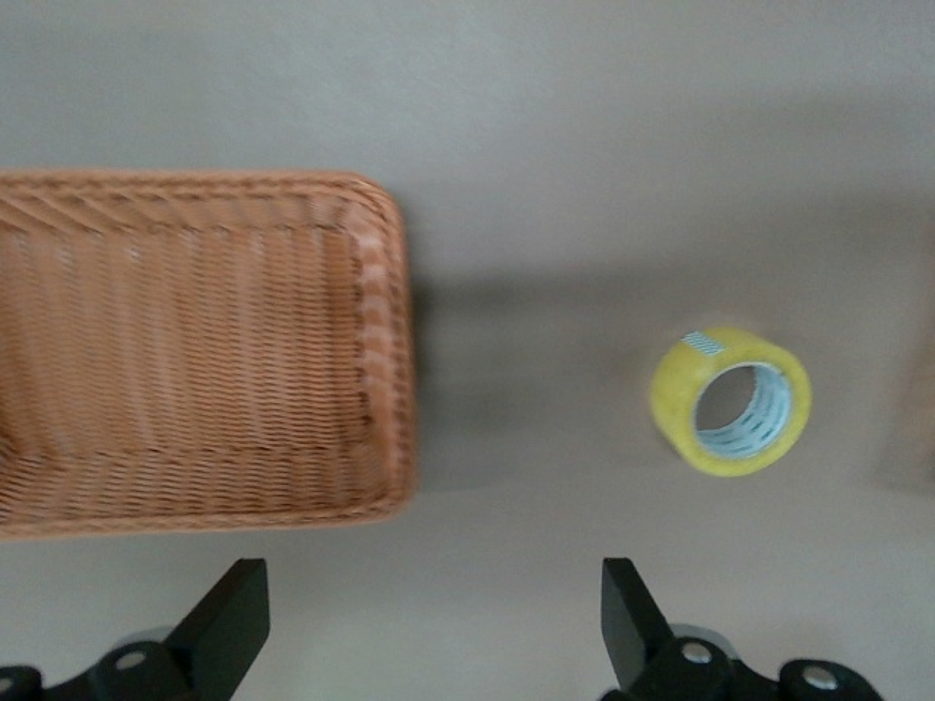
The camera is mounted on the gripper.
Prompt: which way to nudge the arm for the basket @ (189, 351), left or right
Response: left

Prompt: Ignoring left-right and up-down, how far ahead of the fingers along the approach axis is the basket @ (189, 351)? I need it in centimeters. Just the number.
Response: 26.1

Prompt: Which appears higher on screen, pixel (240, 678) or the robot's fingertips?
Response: the robot's fingertips

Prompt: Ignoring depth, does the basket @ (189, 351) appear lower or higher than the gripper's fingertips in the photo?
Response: higher

